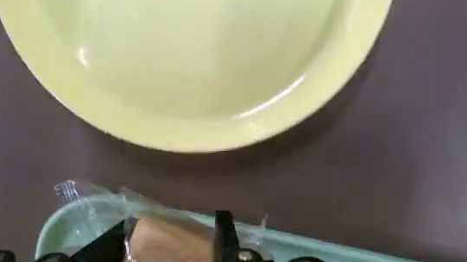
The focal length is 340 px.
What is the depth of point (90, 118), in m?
0.162
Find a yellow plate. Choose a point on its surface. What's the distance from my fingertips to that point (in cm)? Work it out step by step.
Where the fingertips would meet: pixel (178, 227), depth ≈ 15.6 cm
Yellow plate: pixel (186, 20), depth ≈ 16.8 cm
Forward = object depth − fingertip depth = 16.8 − 15.6 = 1.2 cm
Right of the fingertips ≈ 0.4 cm
Down from the fingertips ≈ -10.0 cm
Straight-line distance = √(forward² + right² + down²) = √(1.2² + 0.4² + (-10.0)²) = 10.1 cm
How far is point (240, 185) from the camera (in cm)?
18.5
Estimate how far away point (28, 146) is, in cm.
18.2
